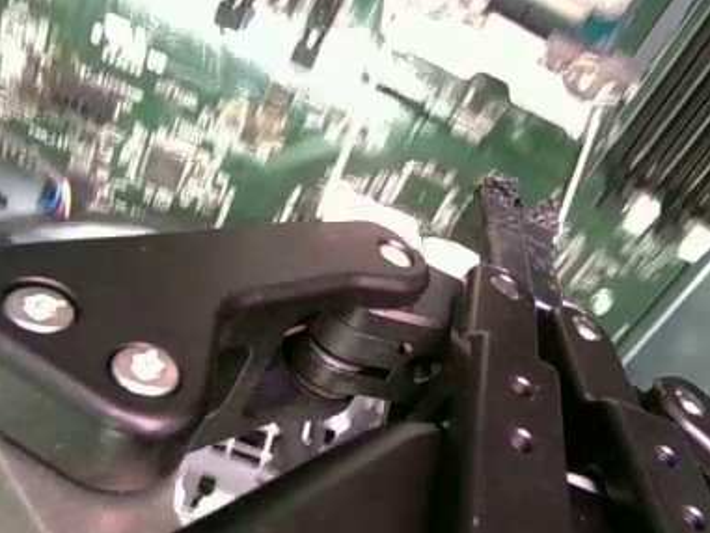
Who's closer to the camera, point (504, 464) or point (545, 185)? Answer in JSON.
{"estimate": "point (504, 464)"}
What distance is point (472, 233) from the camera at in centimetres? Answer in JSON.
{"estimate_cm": 15.3}
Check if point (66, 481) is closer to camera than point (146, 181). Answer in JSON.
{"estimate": true}
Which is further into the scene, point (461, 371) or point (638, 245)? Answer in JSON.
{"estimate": "point (638, 245)"}
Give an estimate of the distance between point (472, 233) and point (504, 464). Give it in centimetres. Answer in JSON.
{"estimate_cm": 8.3}
